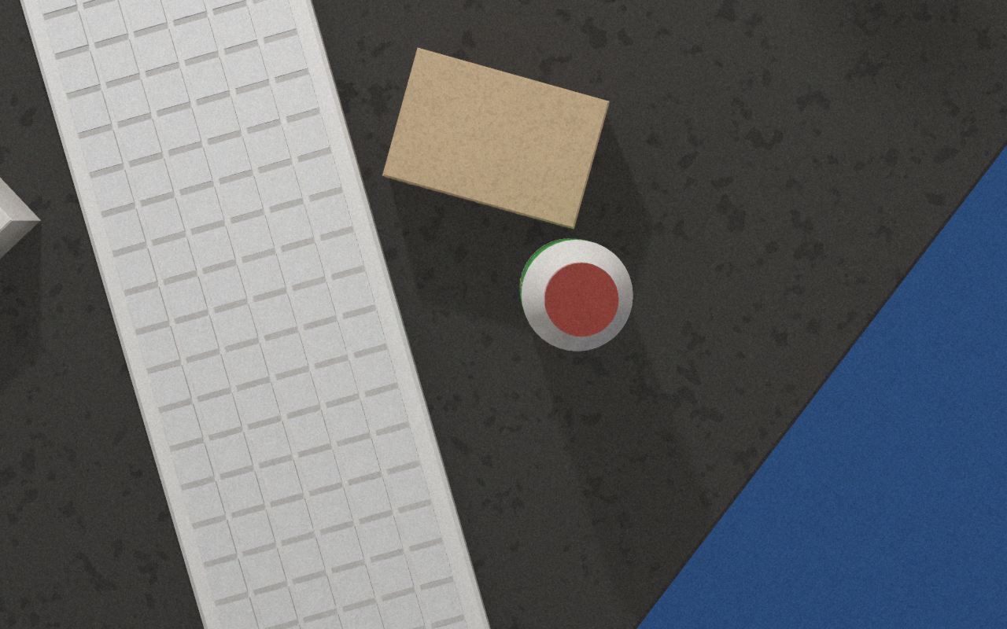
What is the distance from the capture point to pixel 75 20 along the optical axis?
0.836m

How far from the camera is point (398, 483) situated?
848 millimetres

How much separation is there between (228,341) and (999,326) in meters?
1.118

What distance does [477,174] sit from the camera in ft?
2.654

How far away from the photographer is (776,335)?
33.92 inches

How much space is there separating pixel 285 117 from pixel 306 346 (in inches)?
4.22

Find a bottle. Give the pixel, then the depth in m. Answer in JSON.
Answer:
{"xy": [576, 294], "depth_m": 0.730}

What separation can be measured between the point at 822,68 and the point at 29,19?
372mm

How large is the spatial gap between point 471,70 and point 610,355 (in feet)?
0.507

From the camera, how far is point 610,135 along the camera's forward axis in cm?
85.7

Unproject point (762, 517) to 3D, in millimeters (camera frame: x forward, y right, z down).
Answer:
(1786, 256, 201)

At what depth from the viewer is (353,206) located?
2.769ft

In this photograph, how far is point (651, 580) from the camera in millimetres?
867

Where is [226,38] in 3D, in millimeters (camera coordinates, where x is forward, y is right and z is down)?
(837, -128, -128)

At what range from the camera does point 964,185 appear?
858 millimetres

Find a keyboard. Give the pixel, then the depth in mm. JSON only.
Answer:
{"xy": [256, 313], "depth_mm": 846}
